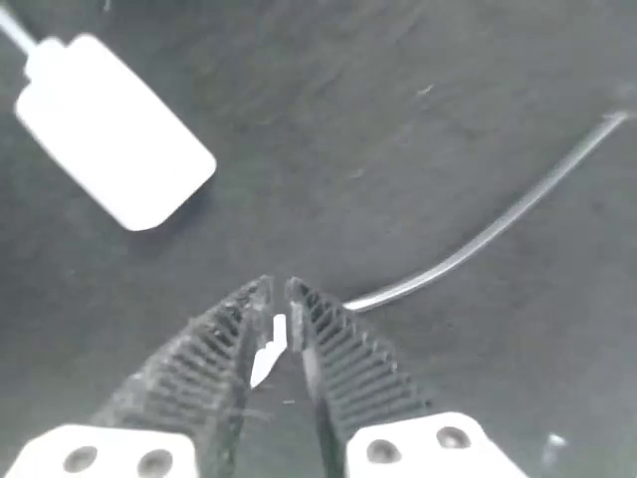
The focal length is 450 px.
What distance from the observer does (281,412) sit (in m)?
0.16

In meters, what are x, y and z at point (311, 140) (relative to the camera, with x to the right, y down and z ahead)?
(-0.001, -0.031, 0.150)

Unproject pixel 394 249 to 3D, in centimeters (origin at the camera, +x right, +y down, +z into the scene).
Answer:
(2.9, 0.6, 16.0)

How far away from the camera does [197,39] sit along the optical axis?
0.463 ft

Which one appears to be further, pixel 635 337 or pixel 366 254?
pixel 635 337

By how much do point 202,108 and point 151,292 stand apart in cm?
6.2

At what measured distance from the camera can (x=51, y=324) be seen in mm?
147

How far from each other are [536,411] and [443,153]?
0.352 ft

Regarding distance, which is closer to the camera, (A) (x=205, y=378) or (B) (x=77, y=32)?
(A) (x=205, y=378)

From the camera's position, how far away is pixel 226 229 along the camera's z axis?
0.15 m

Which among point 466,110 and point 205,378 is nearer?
point 205,378

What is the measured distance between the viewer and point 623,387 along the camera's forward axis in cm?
18.1

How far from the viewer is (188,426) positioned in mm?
78

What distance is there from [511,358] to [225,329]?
0.12 meters

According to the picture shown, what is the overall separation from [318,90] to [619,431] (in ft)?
0.60

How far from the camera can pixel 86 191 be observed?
143 mm

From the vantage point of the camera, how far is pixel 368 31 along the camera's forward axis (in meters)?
0.15

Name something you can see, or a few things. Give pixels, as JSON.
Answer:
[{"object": "small white plug", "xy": [269, 351]}]
